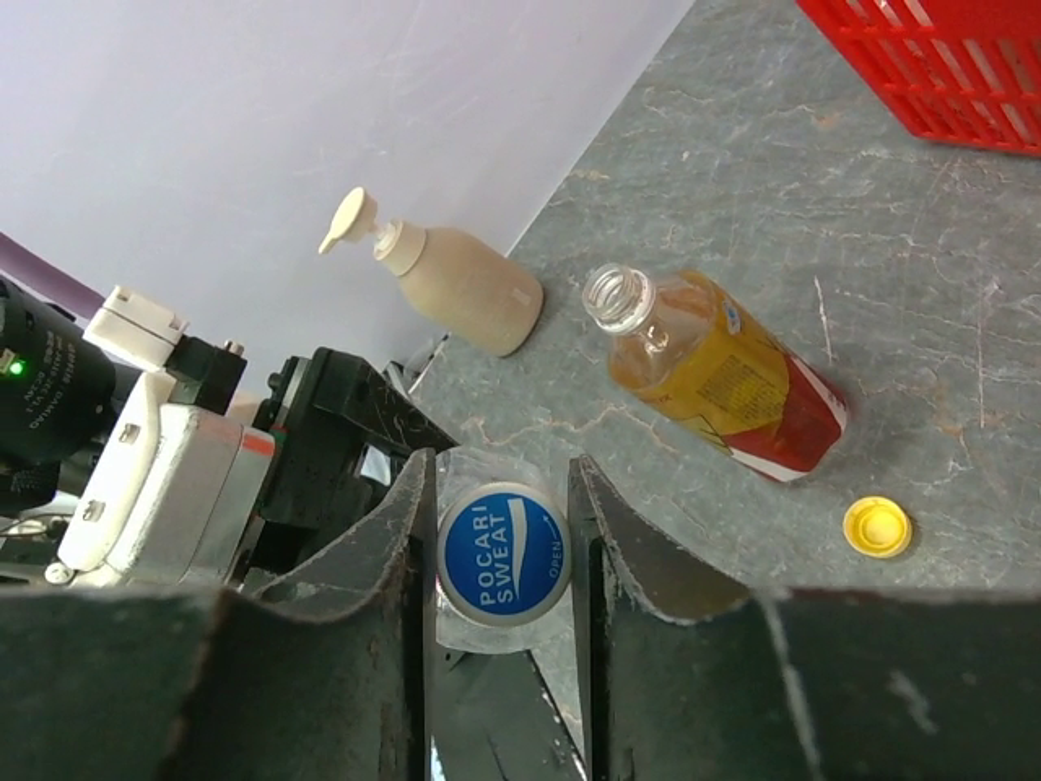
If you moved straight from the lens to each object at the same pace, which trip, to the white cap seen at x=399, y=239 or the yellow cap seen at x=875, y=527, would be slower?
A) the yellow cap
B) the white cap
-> B) the white cap
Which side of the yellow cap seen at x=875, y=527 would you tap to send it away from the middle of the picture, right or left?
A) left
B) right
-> A) left
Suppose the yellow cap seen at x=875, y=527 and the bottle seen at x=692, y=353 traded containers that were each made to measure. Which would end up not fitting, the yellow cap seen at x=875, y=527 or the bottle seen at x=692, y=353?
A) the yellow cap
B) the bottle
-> B) the bottle
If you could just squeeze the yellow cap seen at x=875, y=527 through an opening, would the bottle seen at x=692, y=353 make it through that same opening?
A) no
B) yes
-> A) no
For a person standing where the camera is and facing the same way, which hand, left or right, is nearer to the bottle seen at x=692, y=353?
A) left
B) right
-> B) right
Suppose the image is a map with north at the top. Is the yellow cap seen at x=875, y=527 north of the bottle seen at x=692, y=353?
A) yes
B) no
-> B) no
